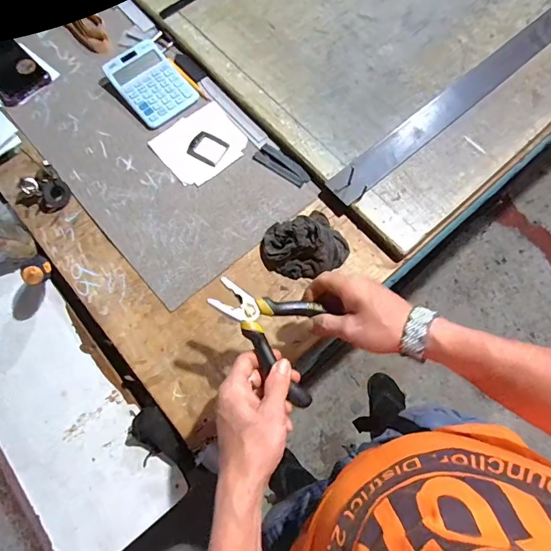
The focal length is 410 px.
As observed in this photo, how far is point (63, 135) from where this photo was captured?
0.65m

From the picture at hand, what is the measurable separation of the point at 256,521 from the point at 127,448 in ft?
0.86

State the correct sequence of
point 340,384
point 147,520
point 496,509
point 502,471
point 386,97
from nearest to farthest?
point 496,509 < point 502,471 < point 147,520 < point 386,97 < point 340,384

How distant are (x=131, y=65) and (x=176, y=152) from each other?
173 mm

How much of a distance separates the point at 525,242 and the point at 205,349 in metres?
1.34

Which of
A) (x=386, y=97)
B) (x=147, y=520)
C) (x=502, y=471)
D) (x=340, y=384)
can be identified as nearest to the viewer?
(x=502, y=471)

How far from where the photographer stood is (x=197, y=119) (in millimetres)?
655

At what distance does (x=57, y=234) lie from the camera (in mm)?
599

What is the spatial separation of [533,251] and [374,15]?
42.96 inches

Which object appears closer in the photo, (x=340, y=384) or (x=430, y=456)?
(x=430, y=456)

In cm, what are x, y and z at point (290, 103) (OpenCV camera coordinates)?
(2.3, -26.7, 64.2)

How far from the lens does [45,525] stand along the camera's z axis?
0.51m

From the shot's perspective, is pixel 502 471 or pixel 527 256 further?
pixel 527 256

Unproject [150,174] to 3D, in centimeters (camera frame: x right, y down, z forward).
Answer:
(-19.0, -15.3, 62.5)

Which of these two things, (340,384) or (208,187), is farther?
(340,384)

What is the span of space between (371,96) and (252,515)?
0.59m

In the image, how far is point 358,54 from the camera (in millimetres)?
678

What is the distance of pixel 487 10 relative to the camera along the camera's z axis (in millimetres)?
705

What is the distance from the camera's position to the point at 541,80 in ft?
2.14

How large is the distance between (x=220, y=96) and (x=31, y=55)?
0.34 m

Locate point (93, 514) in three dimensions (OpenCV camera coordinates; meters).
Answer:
(-0.228, 0.300, 0.514)

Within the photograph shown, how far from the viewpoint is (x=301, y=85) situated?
2.143ft

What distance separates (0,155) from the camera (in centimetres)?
62.8
